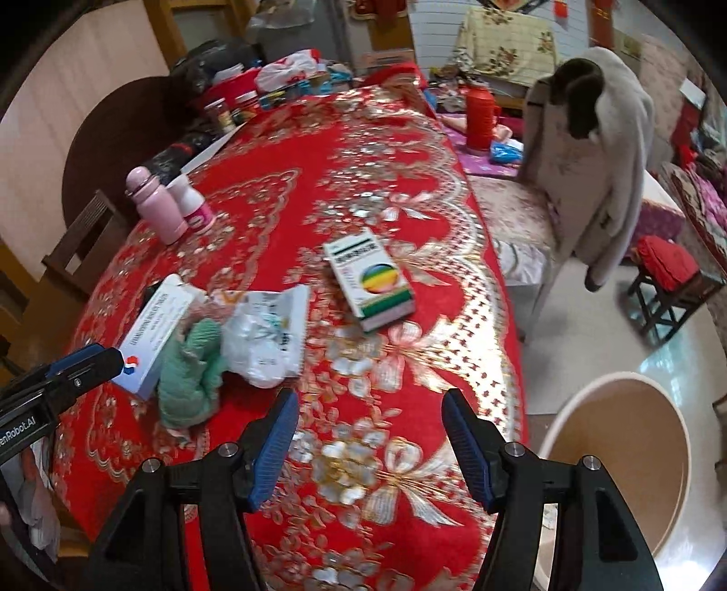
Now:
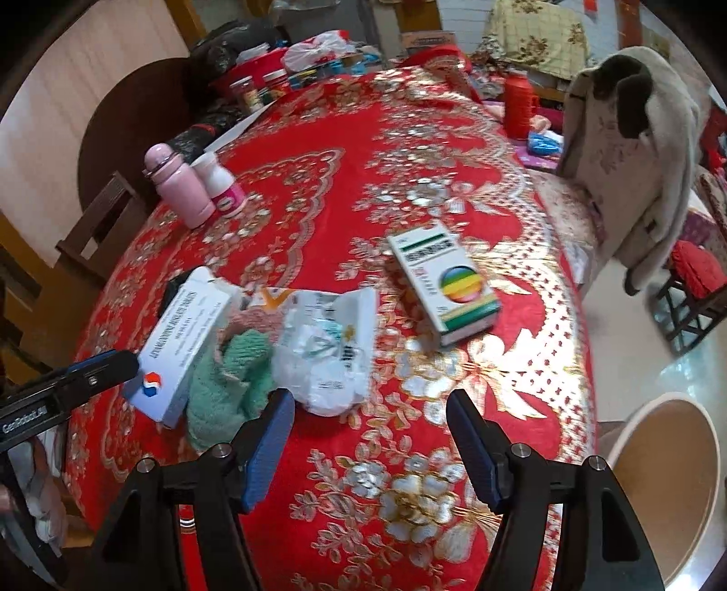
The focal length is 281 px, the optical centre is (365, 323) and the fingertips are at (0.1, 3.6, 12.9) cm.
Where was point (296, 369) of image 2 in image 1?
[241, 349]
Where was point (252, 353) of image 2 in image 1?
[207, 337]
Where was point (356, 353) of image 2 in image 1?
[290, 338]
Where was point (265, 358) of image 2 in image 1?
[218, 341]
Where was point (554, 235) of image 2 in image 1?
[482, 233]
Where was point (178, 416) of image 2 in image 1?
[151, 390]
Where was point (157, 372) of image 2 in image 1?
[136, 355]
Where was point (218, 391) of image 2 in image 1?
[181, 367]
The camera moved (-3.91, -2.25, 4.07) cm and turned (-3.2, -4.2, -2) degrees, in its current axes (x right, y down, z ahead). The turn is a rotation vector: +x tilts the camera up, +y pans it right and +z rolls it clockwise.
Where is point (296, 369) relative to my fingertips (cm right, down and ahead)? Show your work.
Same point in image 1: (241, 349)
Lens distortion: small
Corrected for the turn = (241, 349) rotated by (3.2, 4.2, 2) degrees = (265, 329)
Shift in y = 329 − 369 = -40 px
Pixels from centre = 329 − 323 = 6 px
Depth = (focal length × move down − pixels from centre × move ahead) ÷ shift = (281 × (-2.25) − 6 × 4.07) ÷ (-40) = (-632.25 − 24.42) ÷ (-40) = -656.67 ÷ (-40) = 16.4 cm
Right of the camera = (x − centre x) × depth ÷ focal length = (296 − 365) × 16.4 ÷ 281 = -4.0 cm
Down from the camera = (y − centre y) × depth ÷ focal length = (369 − 323) × 16.4 ÷ 281 = 2.7 cm
From the fingertips = (right, down, depth) − fingertips = (-4.0, 2.7, 16.4) − (0.1, 3.6, 12.9) = (-4.1, -0.9, 3.5) cm
Between the fingers? no
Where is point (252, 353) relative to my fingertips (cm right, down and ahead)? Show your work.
Same point in image 1: (207, 337)
Lens distortion: significant, but it mostly cancels in the depth
Corrected for the turn = (207, 337) rotated by (3.2, 4.2, 2) degrees = (233, 316)
Shift in y = 316 − 353 = -37 px
Pixels from centre = 316 − 323 = -7 px
Depth = (focal length × move down − pixels from centre × move ahead) ÷ shift = (281 × (-2.25) − (-7) × 4.07) ÷ (-37) = (-632.25 − (-28.49)) ÷ (-37) = -603.76 ÷ (-37) = 16.3 cm
Right of the camera ≈ -7.0 cm
Down from the camera ≈ 1.9 cm
From the fingertips = (right, down, depth) − fingertips = (-7.0, 1.9, 16.3) − (0.1, 3.6, 12.9) = (-7.1, -1.7, 3.4) cm
Between the fingers? no
